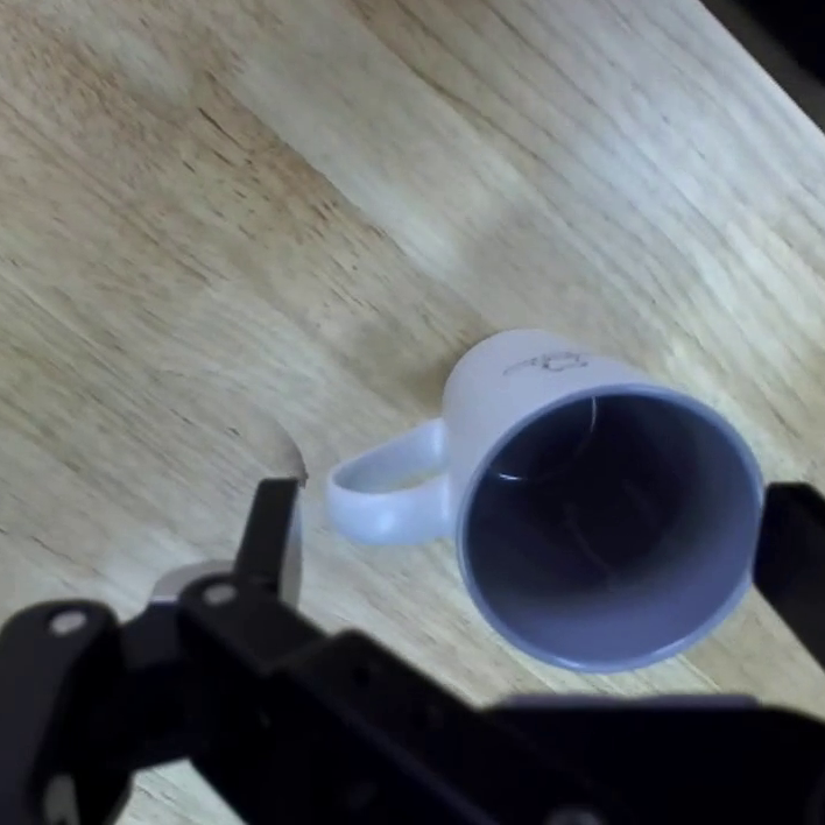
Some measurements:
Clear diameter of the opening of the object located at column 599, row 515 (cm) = 7.6
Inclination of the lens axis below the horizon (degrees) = 74
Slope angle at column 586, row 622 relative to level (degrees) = 86
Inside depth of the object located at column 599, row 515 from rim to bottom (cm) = 11.8
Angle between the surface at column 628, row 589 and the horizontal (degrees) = 89
